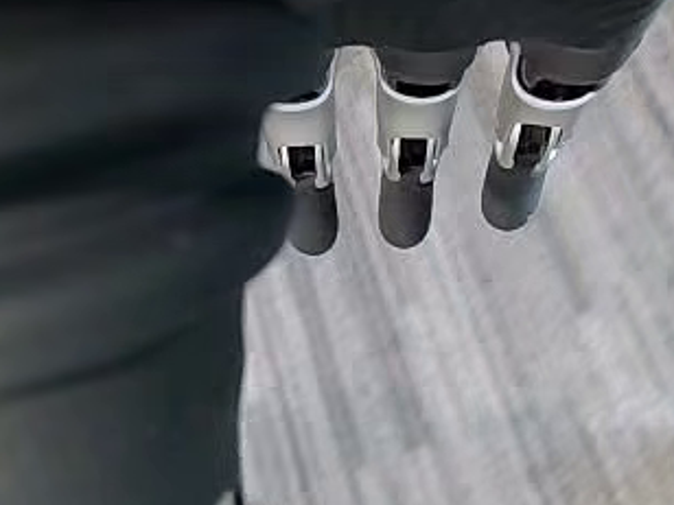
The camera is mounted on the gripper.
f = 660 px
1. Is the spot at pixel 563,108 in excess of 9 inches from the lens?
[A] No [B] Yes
A
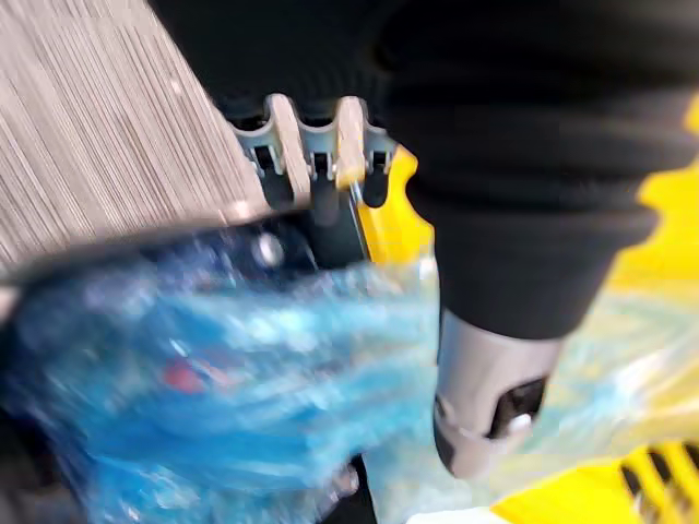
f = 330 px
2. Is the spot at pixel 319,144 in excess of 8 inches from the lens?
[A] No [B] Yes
A
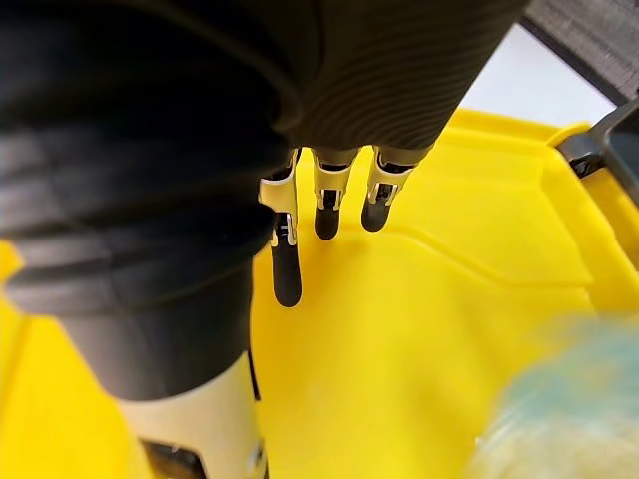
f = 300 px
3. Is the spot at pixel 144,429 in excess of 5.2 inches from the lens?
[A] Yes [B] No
B
